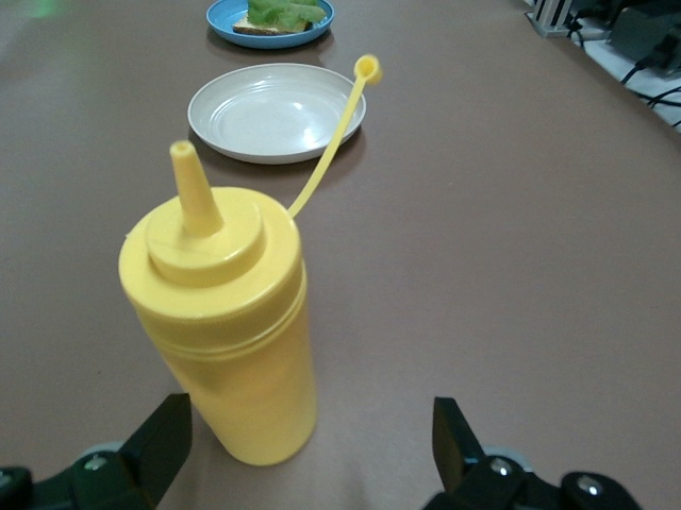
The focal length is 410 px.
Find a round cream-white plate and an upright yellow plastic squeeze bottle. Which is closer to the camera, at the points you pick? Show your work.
Round cream-white plate: at (275, 112), depth ~ 48.7 cm
Upright yellow plastic squeeze bottle: at (225, 340), depth ~ 13.1 cm
Compare the depths: 13.1 < 48.7
Closer: upright yellow plastic squeeze bottle
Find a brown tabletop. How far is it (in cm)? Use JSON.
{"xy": [500, 244], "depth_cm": 36.2}
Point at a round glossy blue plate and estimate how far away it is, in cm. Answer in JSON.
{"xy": [246, 40], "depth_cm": 58.8}
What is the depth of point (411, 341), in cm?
29.9
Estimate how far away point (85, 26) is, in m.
0.65
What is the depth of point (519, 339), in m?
0.30
